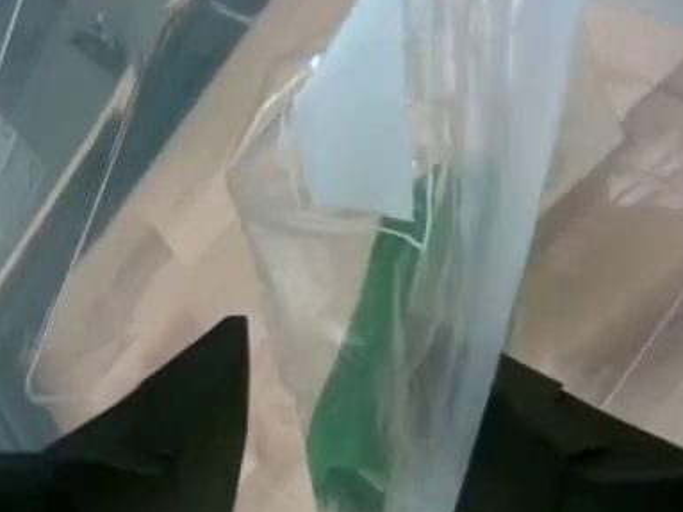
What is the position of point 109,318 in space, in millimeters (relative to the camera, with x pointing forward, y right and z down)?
(297, -125, 34)

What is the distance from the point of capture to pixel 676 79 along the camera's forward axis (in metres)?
0.20

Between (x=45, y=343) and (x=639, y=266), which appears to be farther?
(x=45, y=343)

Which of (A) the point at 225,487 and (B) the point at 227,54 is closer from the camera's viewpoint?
(A) the point at 225,487

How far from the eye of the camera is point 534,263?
21.9cm

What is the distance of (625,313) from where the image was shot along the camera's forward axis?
8.22 inches

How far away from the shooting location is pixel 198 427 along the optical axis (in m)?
0.07

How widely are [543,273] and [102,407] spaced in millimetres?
230

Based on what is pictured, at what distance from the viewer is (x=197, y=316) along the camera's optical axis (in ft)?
0.91

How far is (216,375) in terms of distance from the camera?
0.255 feet

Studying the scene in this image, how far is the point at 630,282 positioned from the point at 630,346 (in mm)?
22

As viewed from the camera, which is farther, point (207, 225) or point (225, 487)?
point (207, 225)

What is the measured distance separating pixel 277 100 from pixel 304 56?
0.074ft

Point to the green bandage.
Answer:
(371, 386)

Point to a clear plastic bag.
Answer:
(469, 189)

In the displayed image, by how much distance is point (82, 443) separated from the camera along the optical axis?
5.9 centimetres

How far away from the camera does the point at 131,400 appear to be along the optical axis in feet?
0.23

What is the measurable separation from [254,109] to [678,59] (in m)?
0.16

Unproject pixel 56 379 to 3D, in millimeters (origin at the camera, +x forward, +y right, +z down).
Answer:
(312, -163, 71)
